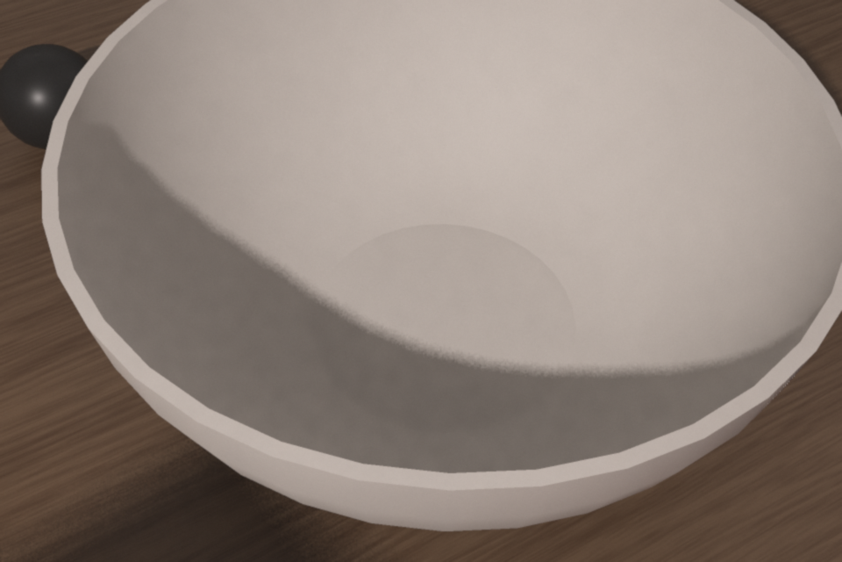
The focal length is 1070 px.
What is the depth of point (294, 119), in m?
0.281
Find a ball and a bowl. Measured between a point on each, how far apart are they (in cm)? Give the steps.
Ball: at (36, 90), depth ≈ 28.6 cm
Bowl: at (450, 241), depth ≈ 28.2 cm
Offset across the image ≈ 11.7 cm
Depth offset = 28.6 - 28.2 = 0.4 cm
Total distance = √(offset across the image² + depth offset²) = √(11.7² + 0.4²) = 11.7 cm
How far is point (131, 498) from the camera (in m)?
0.236
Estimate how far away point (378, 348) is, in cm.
25.9
